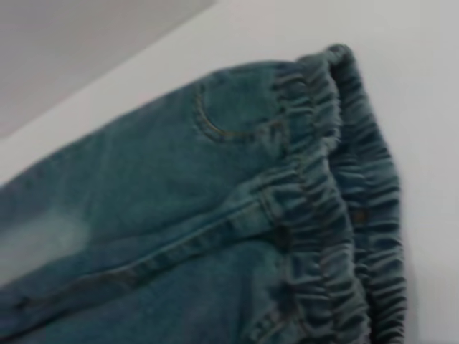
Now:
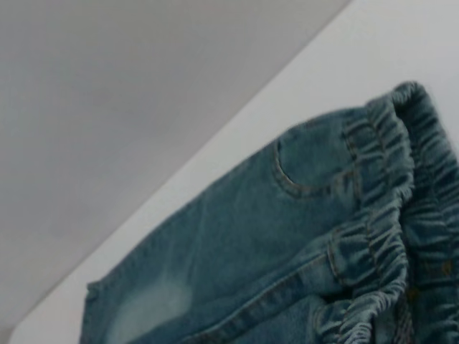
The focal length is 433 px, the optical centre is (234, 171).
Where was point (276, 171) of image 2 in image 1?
[197, 113]
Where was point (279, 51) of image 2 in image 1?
out of view
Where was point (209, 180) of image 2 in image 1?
[113, 114]
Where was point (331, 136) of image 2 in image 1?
[260, 85]
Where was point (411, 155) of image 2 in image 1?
[340, 113]
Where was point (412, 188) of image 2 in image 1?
[338, 141]
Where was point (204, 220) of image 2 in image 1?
[107, 155]
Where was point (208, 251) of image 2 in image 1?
[111, 187]
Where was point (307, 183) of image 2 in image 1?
[230, 128]
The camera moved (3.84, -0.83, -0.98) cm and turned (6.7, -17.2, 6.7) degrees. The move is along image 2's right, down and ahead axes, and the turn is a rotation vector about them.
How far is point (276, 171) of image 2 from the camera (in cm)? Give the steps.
In image 1: (197, 113)
Lens distortion: small
Corrected for the turn = (197, 113) rotated by (-6.7, 17.2, -6.7) degrees = (324, 161)
Parallax in x = 324 − 276 = 48 px
Pixels from centre = 324 − 234 = 90 px
Depth = (focal length × move right − pixels from centre × move ahead) ÷ parallax = (433 × 3.84 − 90 × (-0.98)) ÷ 48 = (1662.72 − (-88.2)) ÷ 48 = 1750.92 ÷ 48 = 36.5 cm
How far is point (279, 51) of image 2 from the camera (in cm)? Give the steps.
In image 1: out of view, so can't triangulate
Depth by eye ≈ 44.0 cm
